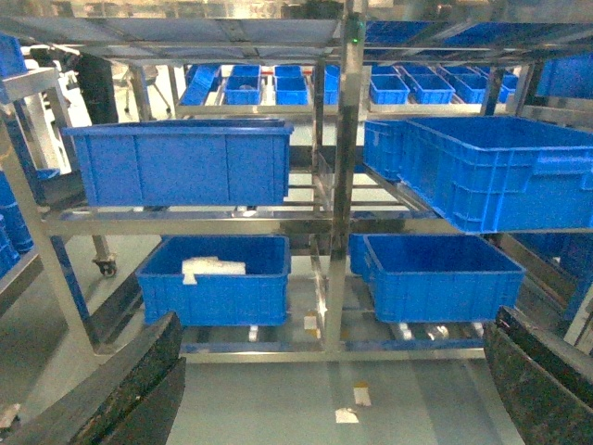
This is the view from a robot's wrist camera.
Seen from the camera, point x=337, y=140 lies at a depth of 73.1cm.
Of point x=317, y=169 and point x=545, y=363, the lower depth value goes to point x=545, y=363.
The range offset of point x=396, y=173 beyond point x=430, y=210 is 24.1cm.
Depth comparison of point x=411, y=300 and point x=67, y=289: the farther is point x=411, y=300.
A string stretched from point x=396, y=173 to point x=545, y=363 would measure 105.2cm.
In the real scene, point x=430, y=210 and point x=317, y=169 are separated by 65.1cm, point to point.
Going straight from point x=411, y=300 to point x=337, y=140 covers 59.0cm.
